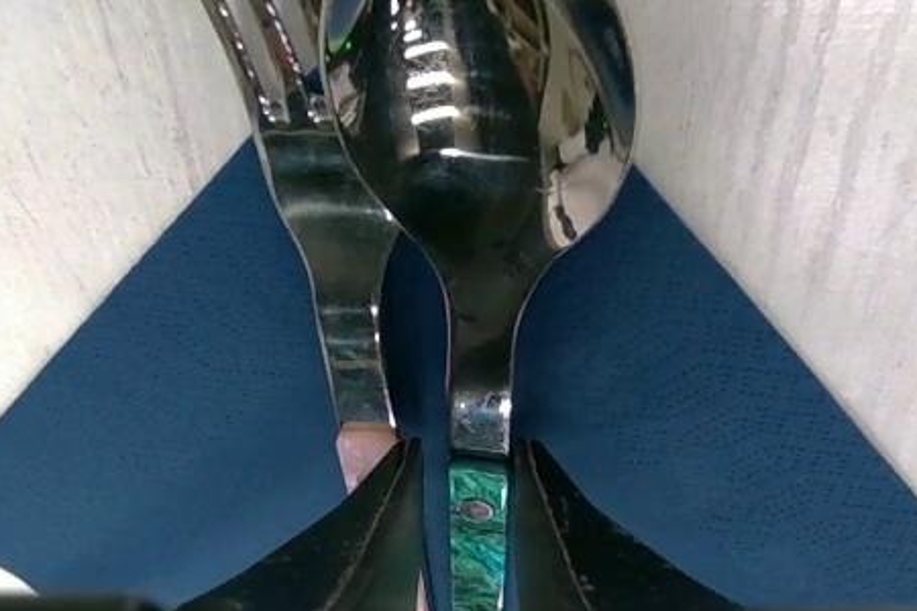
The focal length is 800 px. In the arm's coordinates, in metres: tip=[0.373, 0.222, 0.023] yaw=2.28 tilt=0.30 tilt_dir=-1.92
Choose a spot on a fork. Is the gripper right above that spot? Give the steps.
Fork: at (345, 235)
Spot straight below the gripper: (465, 463)
Error right in the picture ≈ -0.019 m
Error up in the picture ≈ 0.045 m
Picture right, in the arm's axes = (cos(yaw), sin(yaw)) = (cos(2.28), sin(2.28)) = (-0.651, 0.759)
Picture up, in the arm's axes = (-sin(yaw), cos(yaw)) = (-0.759, -0.651)
Move = error right × picture right + error up × picture up = -0.019 × (-0.651, 0.759) + 0.045 × (-0.759, -0.651) = (-0.022, -0.044) m
Goal = tip + move = (0.373, 0.222) + (-0.022, -0.044) = (0.351, 0.178) m
Length of the move = √((-0.022)² + (-0.044)²) = 0.049 m
Lined up (within 0.02 m)? 0.049 ≥ 0.02, so no
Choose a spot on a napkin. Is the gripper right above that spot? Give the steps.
Napkin: at (166, 451)
Spot straight below the gripper: (465, 463)
Error right in the picture ≈ -0.071 m
Error up in the picture ≈ -0.017 m
Picture right, in the arm's axes = (cos(yaw), sin(yaw)) = (cos(2.28), sin(2.28)) = (-0.651, 0.759)
Picture up, in the arm's axes = (-sin(yaw), cos(yaw)) = (-0.759, -0.651)
Move = error right × picture right + error up × picture up = -0.071 × (-0.651, 0.759) + (-0.017) × (-0.759, -0.651) = (0.059, -0.043) m
Goal = tip + move = (0.373, 0.222) + (0.059, -0.043) = (0.432, 0.179) m
Length of the move = √(0.059² + (-0.043)²) = 0.073 m
Lined up (within 0.02 m)? 0.073 ≥ 0.02, so no
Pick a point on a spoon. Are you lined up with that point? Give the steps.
Spoon: at (477, 64)
Spot straight below the gripper: (465, 463)
Error right in the picture ≈ 0.005 m
Error up in the picture ≈ 0.076 m
Picture right, in the arm's axes = (cos(yaw), sin(yaw)) = (cos(2.28), sin(2.28)) = (-0.651, 0.759)
Picture up, in the arm's axes = (-sin(yaw), cos(yaw)) = (-0.759, -0.651)
Move = error right × picture right + error up × picture up = 0.005 × (-0.651, 0.759) + 0.076 × (-0.759, -0.651) = (-0.061, -0.046) m
Goal = tip + move = (0.373, 0.222) + (-0.061, -0.046) = (0.312, 0.176) m
Length of the move = √((-0.061)² + (-0.046)²) = 0.076 m
Lined up (within 0.02 m)? 0.076 ≥ 0.02, so no
